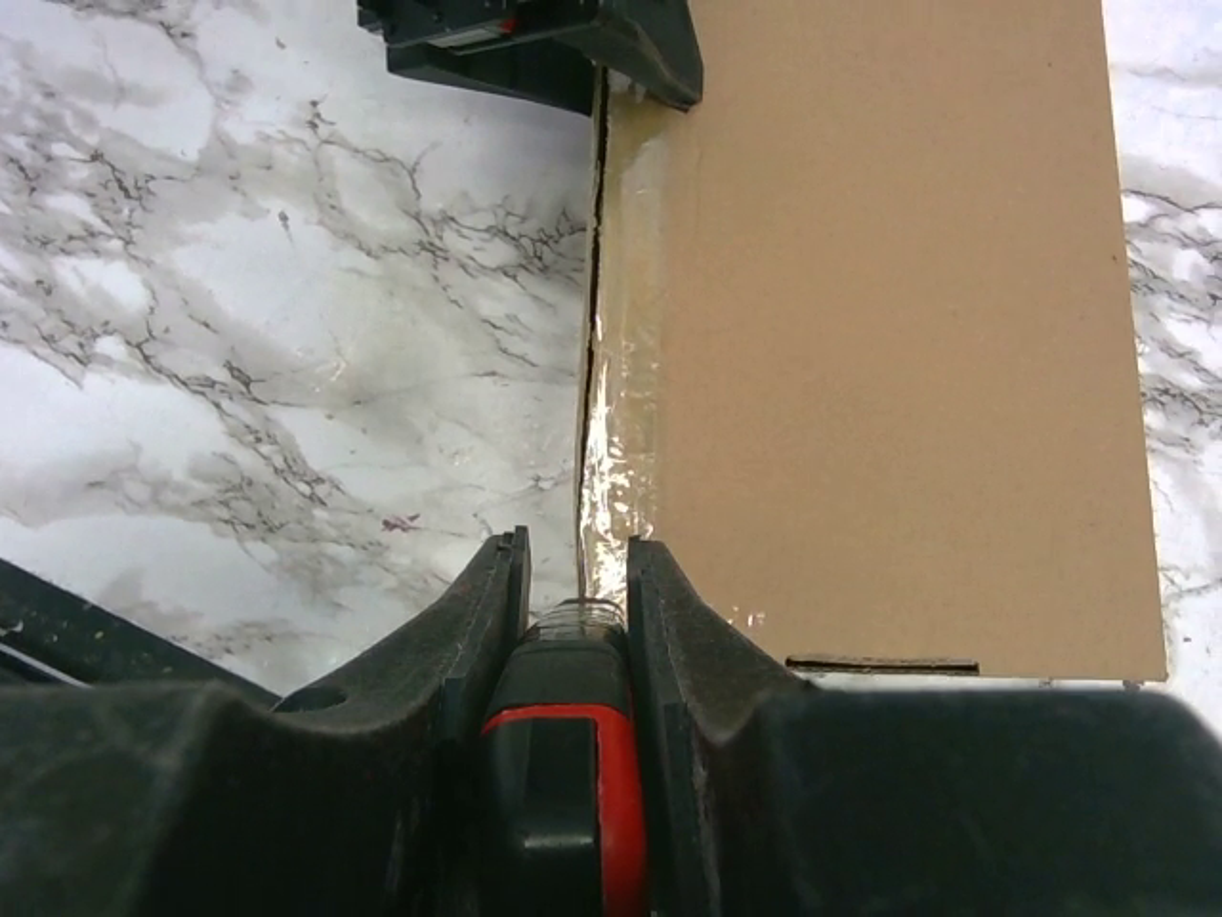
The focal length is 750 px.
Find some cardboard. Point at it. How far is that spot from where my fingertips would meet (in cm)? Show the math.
Where the fingertips would meet: pixel (587, 562), depth ≈ 14.9 cm
Cardboard: pixel (863, 402), depth ≈ 24.3 cm
Ahead = object depth − fingertip depth = 24.3 − 14.9 = 9.4 cm
Right of the fingertips ≈ 8.6 cm
Down from the fingertips ≈ -4.0 cm
Distance = √(ahead² + right² + down²) = √(9.4² + 8.6² + (-4.0)²) = 13.4 cm
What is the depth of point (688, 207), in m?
0.25
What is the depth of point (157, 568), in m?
0.28
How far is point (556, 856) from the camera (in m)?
0.07
